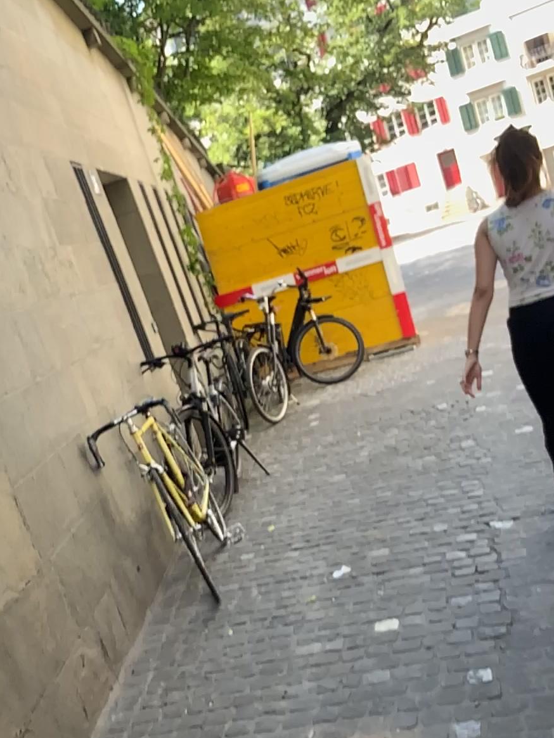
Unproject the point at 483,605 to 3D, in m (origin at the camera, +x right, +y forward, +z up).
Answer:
(0.76, 3.74, -0.87)

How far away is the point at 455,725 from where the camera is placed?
2899 mm

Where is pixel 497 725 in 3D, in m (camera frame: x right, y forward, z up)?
(0.62, 2.84, -1.00)

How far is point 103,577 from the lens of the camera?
13.7 feet

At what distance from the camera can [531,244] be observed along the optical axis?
3.94 m

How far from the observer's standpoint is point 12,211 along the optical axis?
4.68 metres

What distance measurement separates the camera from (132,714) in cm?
350

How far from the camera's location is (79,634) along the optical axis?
365 cm

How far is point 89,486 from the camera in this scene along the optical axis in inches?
174

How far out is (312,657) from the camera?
3641 millimetres

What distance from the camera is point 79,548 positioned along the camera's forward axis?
399cm

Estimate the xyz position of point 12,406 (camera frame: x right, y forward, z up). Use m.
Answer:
(-0.99, 3.77, -0.14)
